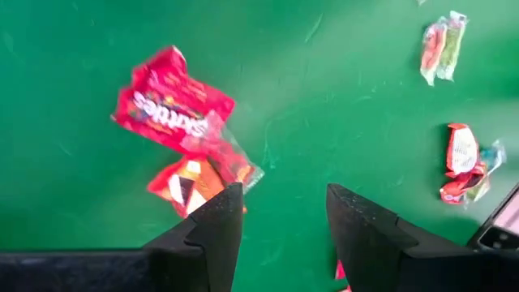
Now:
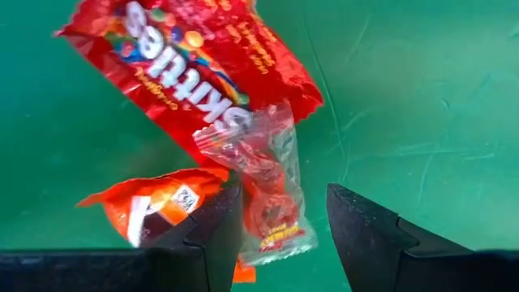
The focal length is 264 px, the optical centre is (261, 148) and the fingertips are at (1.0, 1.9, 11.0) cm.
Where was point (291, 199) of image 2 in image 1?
[239, 155]
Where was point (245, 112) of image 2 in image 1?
[202, 121]
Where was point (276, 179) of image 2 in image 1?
[227, 148]
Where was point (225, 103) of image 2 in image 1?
[192, 120]
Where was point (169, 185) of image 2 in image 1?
[184, 164]
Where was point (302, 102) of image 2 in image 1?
[226, 105]
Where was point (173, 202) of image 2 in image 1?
[190, 171]
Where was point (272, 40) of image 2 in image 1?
[202, 86]
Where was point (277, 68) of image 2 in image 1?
[209, 97]
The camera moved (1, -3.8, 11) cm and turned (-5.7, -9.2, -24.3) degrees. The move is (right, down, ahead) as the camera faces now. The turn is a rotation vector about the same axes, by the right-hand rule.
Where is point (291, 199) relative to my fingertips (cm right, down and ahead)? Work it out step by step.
Same point in image 1: (239, 155)
Lens distortion: small
With the camera's turn undone = (239, 155) rotated by (5.7, 9.2, 24.3) degrees = (285, 129)
Parallax in y = 129 − 199 = -70 px
Pixels from centre = 129 − 148 = -19 px
Depth = (focal length × move down − pixels from centre × move ahead) / parallax = (264 × (-3.8) − (-19) × 11) / (-70) = (-1003.2 − (-209)) / (-70) = -794.2 / (-70) = 11.3 cm
Right of the camera = (x − centre x) × depth / focal length = (291 − 261) × 11.3 / 264 = 1.3 cm
Down from the camera = (y − centre y) × depth / focal length = (199 − 148) × 11.3 / 264 = 2.2 cm
From the fingertips = (right, down, depth) − fingertips = (1.3, 2.2, 11.3) − (1.0, 1.9, 11.0) = (0.3, 0.3, 0.3) cm
Between the fingers? yes
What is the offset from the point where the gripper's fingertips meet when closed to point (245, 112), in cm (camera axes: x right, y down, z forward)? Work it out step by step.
Same point in image 1: (202, 121)
Lens distortion: small
With the camera's turn undone = (202, 121) rotated by (5.7, 9.2, 24.3) degrees = (265, 82)
Parallax in y = 82 − 112 = -30 px
Pixels from centre = 82 − 148 = -66 px
Depth = (focal length × move down − pixels from centre × move ahead) / parallax = (264 × (-3.8) − (-66) × 11) / (-30) = (-1003.2 − (-726)) / (-30) = -277.2 / (-30) = 9.2 cm
Right of the camera = (x − centre x) × depth / focal length = (245 − 261) × 9.2 / 264 = -0.6 cm
Down from the camera = (y − centre y) × depth / focal length = (112 − 148) × 9.2 / 264 = -1.3 cm
From the fingertips = (right, down, depth) − fingertips = (-0.6, -1.3, 9.2) − (1.0, 1.9, 11.0) = (-1.6, -3.2, -1.8) cm
Between the fingers? no
